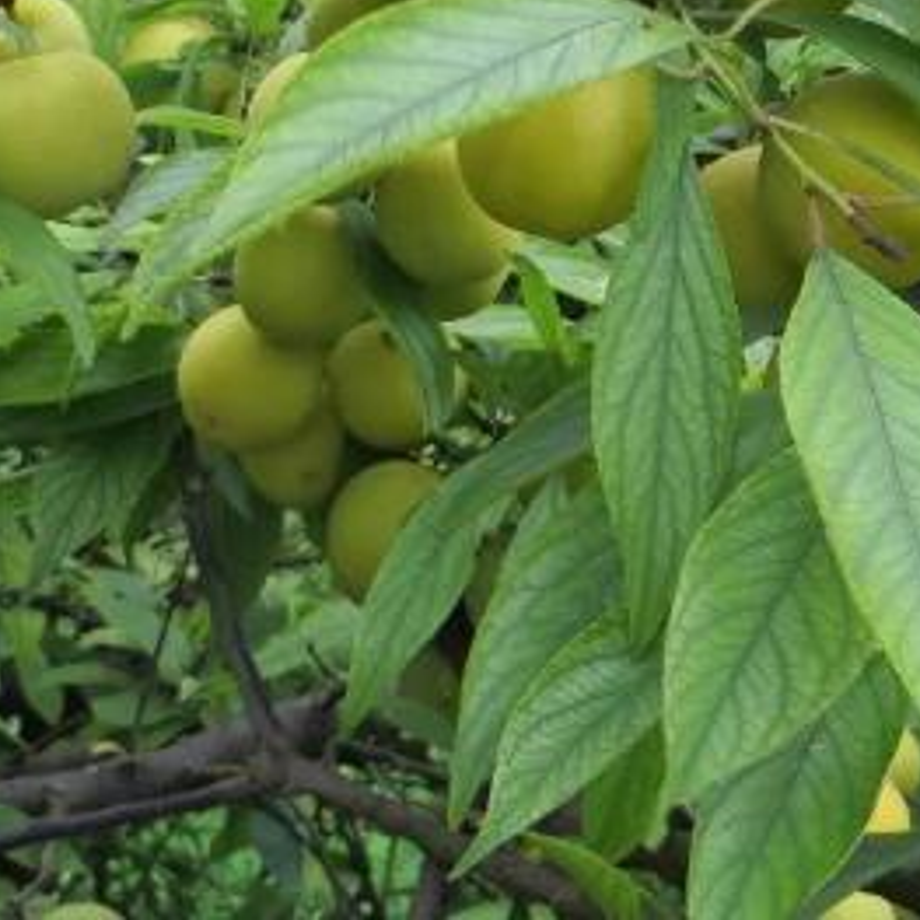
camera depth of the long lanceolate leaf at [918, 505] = 68.8 centimetres
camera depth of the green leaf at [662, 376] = 73.0 centimetres
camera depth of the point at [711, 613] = 70.6 centimetres
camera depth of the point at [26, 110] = 96.2 centimetres
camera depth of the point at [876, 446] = 69.6 centimetres
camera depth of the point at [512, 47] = 69.8 centimetres
